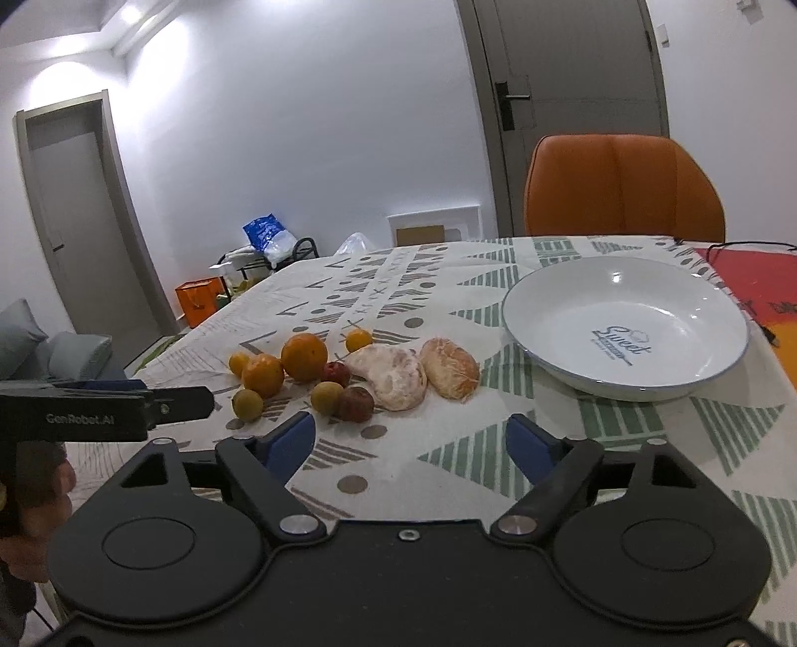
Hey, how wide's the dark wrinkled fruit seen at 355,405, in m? 0.026
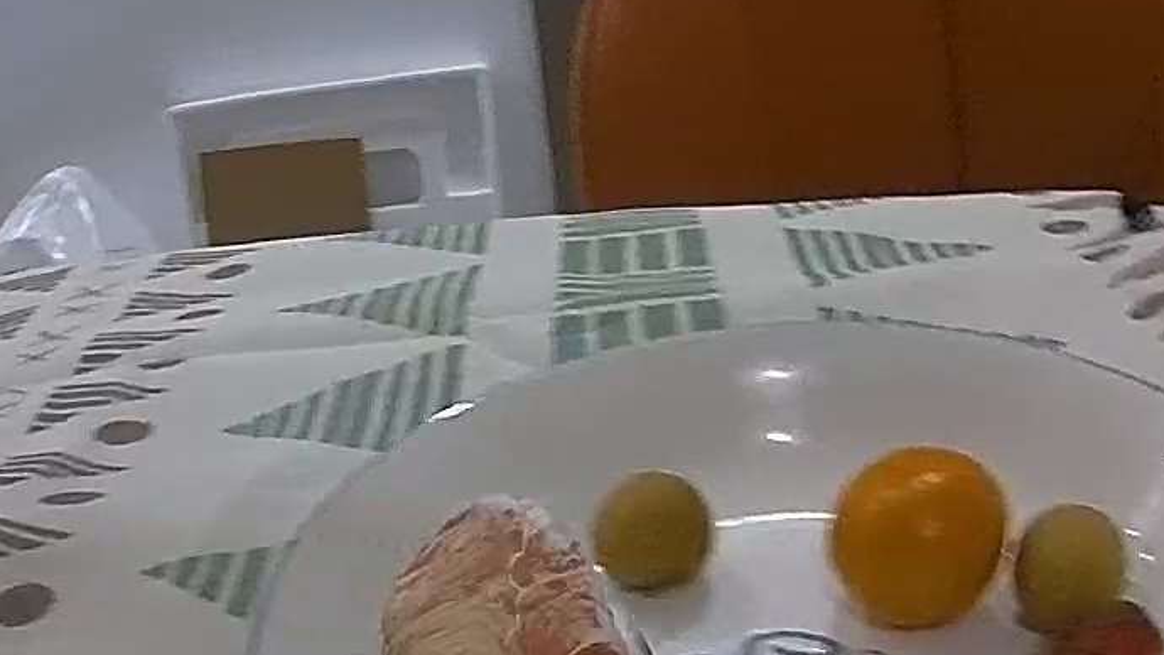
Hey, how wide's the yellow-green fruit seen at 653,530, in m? 0.026
